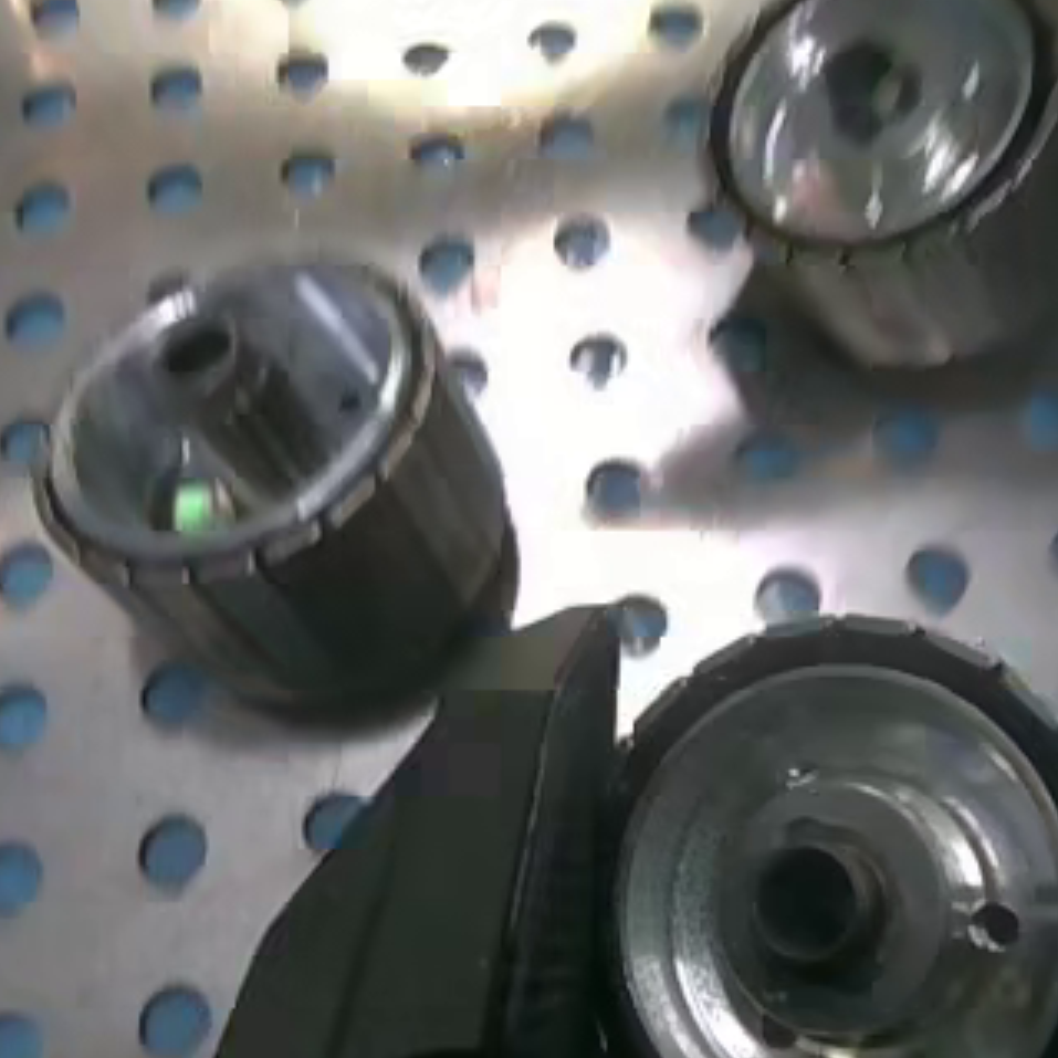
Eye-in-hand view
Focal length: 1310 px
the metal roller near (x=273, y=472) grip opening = 4.0 centimeters
